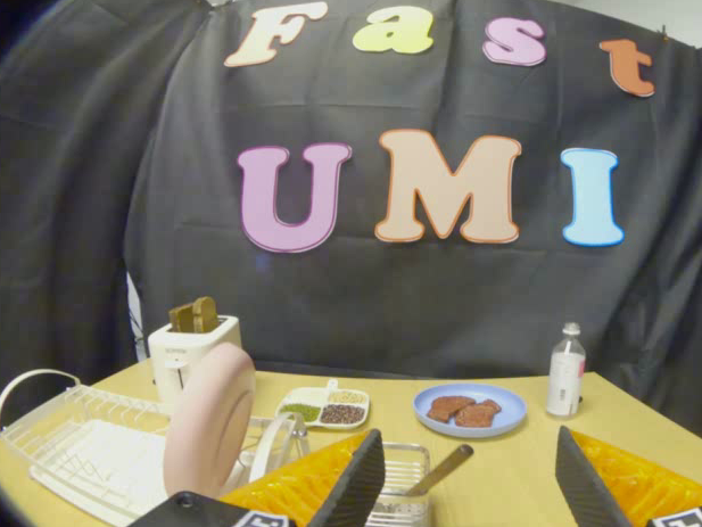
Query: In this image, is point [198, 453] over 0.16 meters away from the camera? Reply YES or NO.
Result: YES
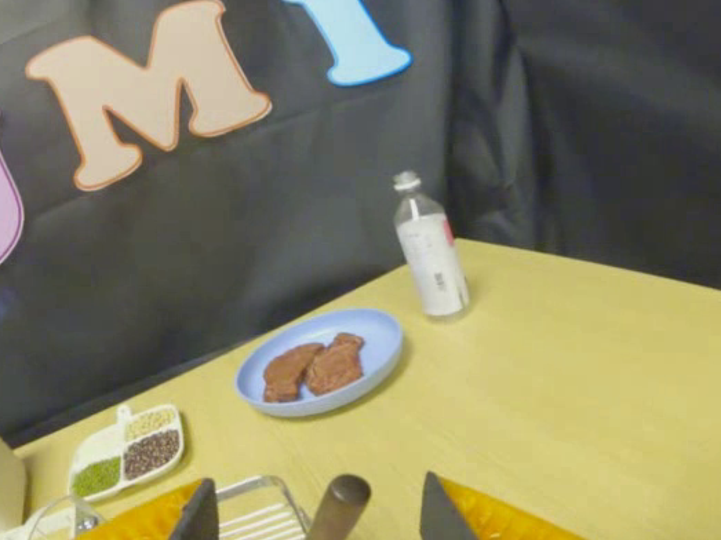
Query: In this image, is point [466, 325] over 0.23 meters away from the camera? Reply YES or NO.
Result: YES
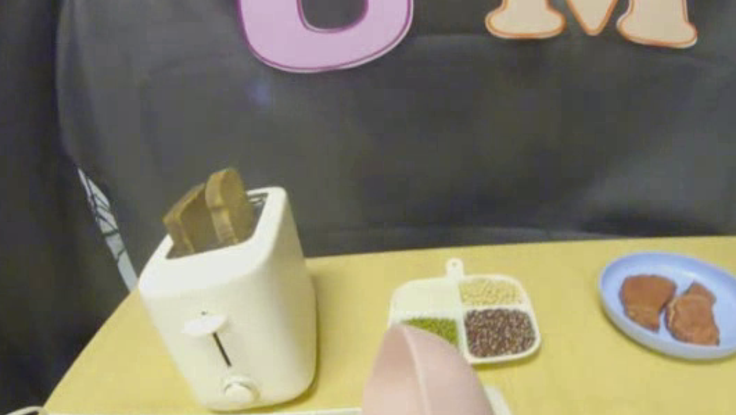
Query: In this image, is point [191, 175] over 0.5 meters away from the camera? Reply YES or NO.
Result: YES
